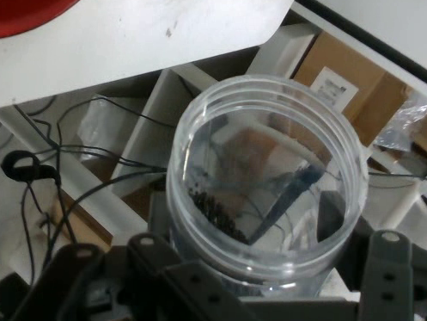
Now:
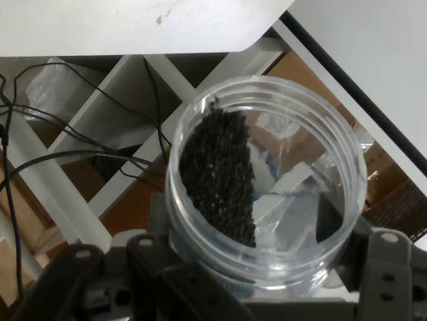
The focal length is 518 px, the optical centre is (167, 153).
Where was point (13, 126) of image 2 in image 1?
[63, 165]
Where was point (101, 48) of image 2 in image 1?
[119, 72]
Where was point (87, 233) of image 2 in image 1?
hidden
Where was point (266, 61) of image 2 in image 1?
[300, 47]
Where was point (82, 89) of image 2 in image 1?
[128, 120]
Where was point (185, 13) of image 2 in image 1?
[192, 20]
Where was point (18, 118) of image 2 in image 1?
[68, 158]
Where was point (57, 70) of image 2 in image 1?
[102, 107]
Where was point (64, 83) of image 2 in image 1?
[112, 118]
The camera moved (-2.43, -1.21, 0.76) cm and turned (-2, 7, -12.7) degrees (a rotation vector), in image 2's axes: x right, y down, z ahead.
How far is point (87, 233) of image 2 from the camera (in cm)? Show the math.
Same point in image 1: hidden, so can't triangulate
Estimated depth ≈ 72.5 cm
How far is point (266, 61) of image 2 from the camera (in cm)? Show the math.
Same point in image 1: (300, 47)
Lens distortion: small
Without the rotation = (300, 47) rotated by (2, -7, 12.7) degrees = (257, 56)
Disparity in x = 257 - 266 = -9 px, too small to triangulate
Estimated depth ≈ 120.6 cm
